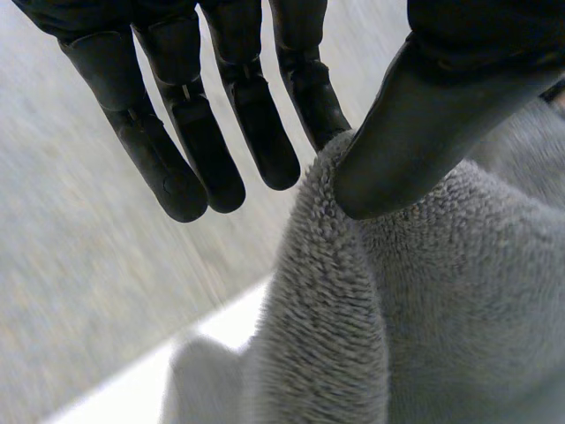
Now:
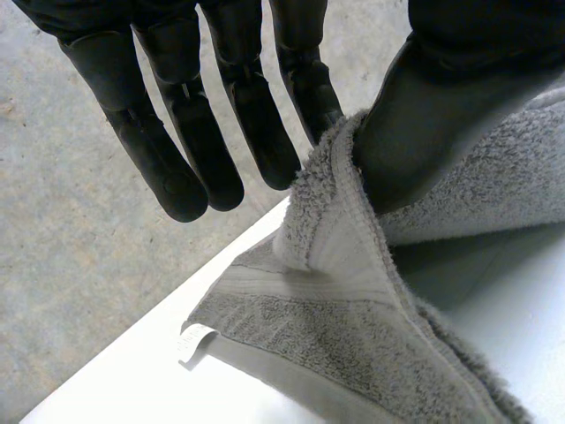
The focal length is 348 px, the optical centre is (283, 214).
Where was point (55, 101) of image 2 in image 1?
[25, 171]
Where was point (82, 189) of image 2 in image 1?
[29, 262]
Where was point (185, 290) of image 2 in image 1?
[115, 388]
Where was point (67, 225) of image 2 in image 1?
[0, 300]
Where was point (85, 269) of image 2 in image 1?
[6, 352]
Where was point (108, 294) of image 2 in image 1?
[25, 383]
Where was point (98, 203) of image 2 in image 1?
[42, 279]
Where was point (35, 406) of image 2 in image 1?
out of view
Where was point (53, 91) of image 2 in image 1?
[26, 161]
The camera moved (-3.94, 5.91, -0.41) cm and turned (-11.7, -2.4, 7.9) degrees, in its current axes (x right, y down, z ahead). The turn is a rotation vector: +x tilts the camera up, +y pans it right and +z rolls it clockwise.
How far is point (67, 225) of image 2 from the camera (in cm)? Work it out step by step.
In image 1: (0, 300)
Lens distortion: small
Corrected for the turn = (0, 300) rotated by (11.7, 2.4, -7.9) degrees = (42, 260)
Shift in y = 260 − 225 = 35 px
Pixels from centre = 260 − 214 = 46 px
Depth = (focal length × move down − pixels from centre × move ahead) / shift = (348 × 5.91 − 46 × (-0.41)) / 35 = (2056.68 − (-18.86)) / 35 = 2075.54 / 35 = 59.3 cm
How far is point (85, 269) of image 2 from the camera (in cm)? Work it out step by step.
In image 1: (6, 352)
Lens distortion: small
Corrected for the turn = (6, 352) rotated by (11.7, 2.4, -7.9) degrees = (60, 304)
Shift in y = 304 − 269 = 35 px
Pixels from centre = 304 − 214 = 90 px
Depth = (focal length × move down − pixels from centre × move ahead) / shift = (348 × 5.91 − 90 × (-0.41)) / 35 = (2056.68 − (-36.9)) / 35 = 2093.58 / 35 = 59.8 cm
